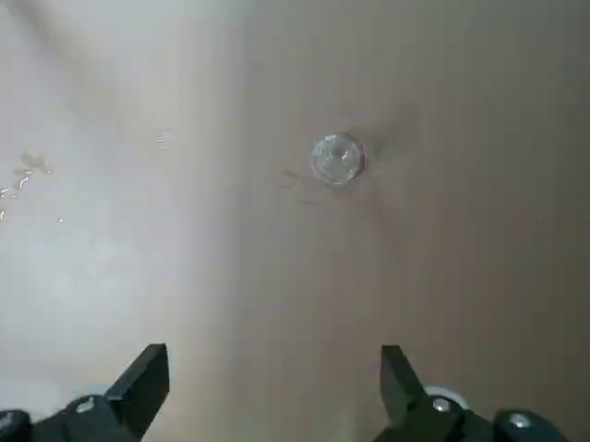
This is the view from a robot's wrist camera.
Query: Tell me the distance from the viewpoint to the surface at (x=457, y=57). Reply in plain English.
Result: I'd say 60.9cm.
Query: At what distance from the camera does the surface at (x=45, y=98) appear? Reply in plain English.
Result: Its depth is about 63.7cm.
Query: Guess how far the surface at (x=118, y=110) is from the lens. Reply in plain English.
Result: 63.5cm or so.
Query: From the surface at (x=45, y=98), how far is the surface at (x=358, y=214)? Reply in plain English.
Result: Around 59.1cm, point to point.
Query: What is the distance between the camera and the surface at (x=252, y=299)? Reply in plain English.
Result: Estimated at 65.7cm.
Query: What's the range from the camera to the surface at (x=304, y=369)? Reply in plain English.
Result: The surface at (x=304, y=369) sits about 66.7cm away.
Query: How far does the surface at (x=98, y=389) lie from the point of view of this shot? Reply in plain English.
Result: The depth is 68.1cm.
Query: What's the z-distance of the surface at (x=358, y=214) from the camera? Reply in plain English.
Result: Depth: 63.8cm.
